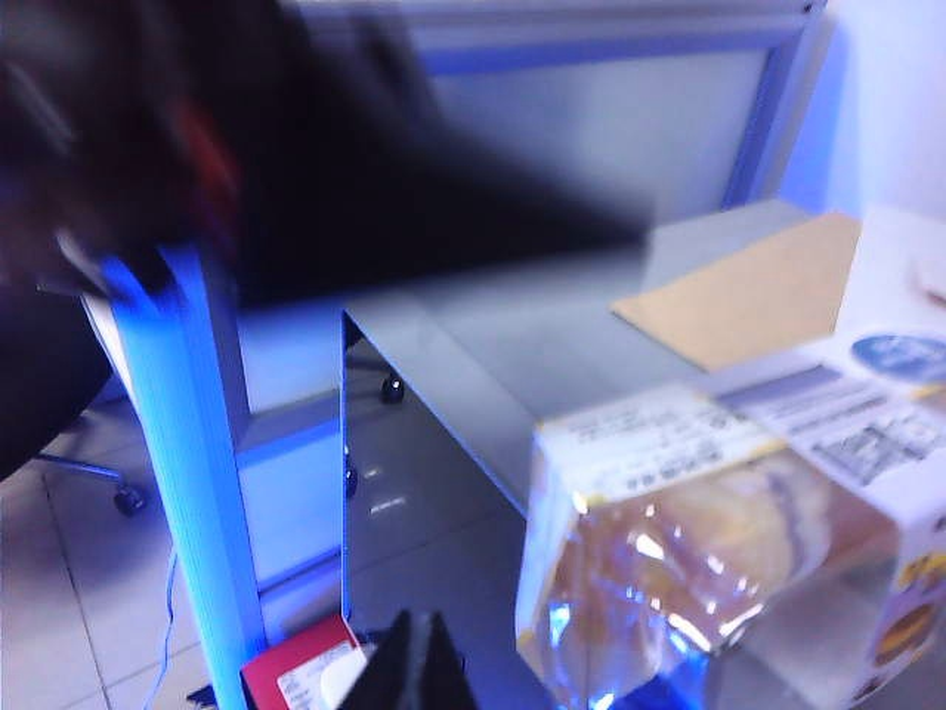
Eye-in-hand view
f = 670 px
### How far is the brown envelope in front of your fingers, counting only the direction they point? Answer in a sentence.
Counting only the direction the gripper points, the brown envelope is ahead of the jaw tips by 23.9cm.

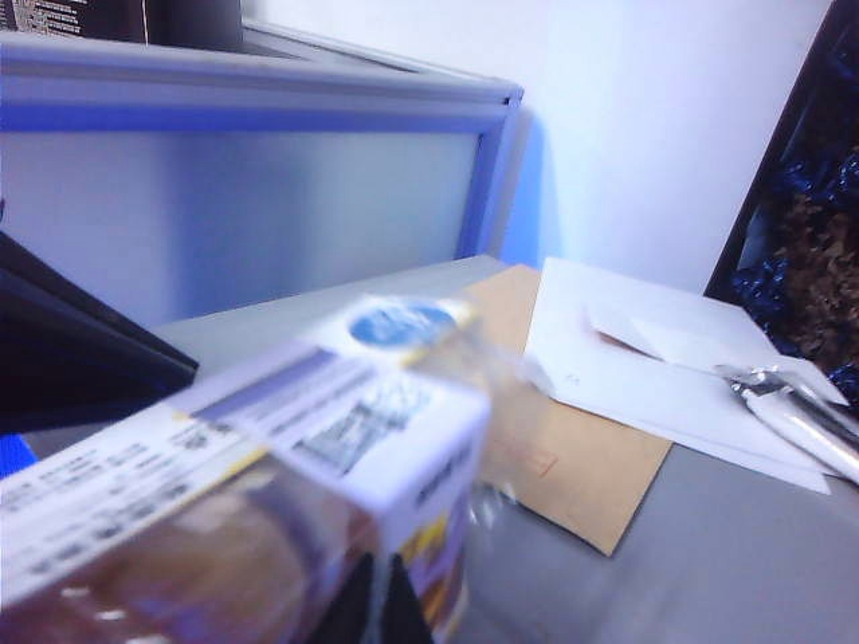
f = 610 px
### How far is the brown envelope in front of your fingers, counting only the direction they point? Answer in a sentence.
Counting only the direction the gripper points, the brown envelope is ahead of the jaw tips by 11.1cm.

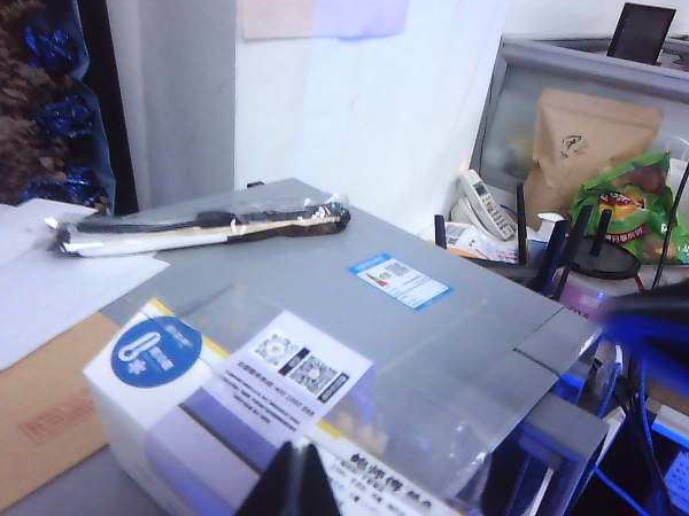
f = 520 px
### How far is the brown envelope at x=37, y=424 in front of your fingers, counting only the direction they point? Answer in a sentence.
Counting only the direction the gripper points, the brown envelope at x=37, y=424 is ahead of the jaw tips by 9.2cm.

